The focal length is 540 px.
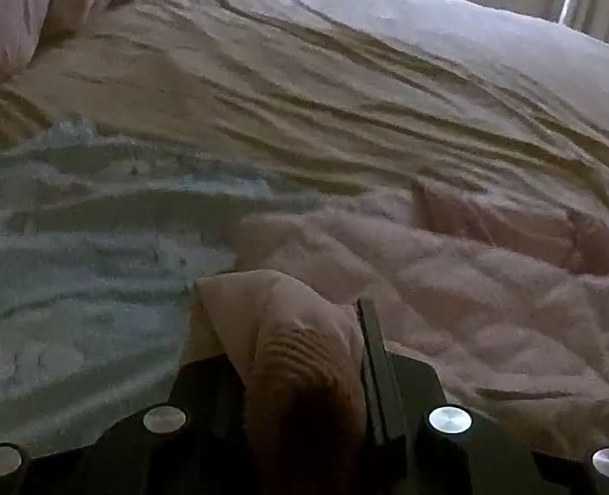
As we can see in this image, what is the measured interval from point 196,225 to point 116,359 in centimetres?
17.6

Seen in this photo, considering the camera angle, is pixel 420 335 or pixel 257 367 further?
pixel 420 335

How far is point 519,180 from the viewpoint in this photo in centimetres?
65.3

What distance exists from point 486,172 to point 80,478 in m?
0.653

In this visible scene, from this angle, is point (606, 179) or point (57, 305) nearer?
point (57, 305)

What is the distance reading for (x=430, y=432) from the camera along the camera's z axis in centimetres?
7.6

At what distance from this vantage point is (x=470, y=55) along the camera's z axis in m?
1.030

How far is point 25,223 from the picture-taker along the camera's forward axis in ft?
1.483

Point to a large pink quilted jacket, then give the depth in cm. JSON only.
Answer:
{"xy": [522, 280], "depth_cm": 39.5}

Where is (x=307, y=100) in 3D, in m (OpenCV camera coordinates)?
(0.004, -0.204, 0.724)

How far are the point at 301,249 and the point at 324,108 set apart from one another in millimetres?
378

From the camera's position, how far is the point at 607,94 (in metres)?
1.020

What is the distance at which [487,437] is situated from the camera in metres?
0.075

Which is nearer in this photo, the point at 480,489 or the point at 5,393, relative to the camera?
the point at 480,489

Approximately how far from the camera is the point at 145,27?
871mm

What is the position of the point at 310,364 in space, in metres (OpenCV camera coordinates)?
(0.001, 0.019, 0.088)

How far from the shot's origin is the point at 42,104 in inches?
24.14

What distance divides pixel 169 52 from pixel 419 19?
685 mm
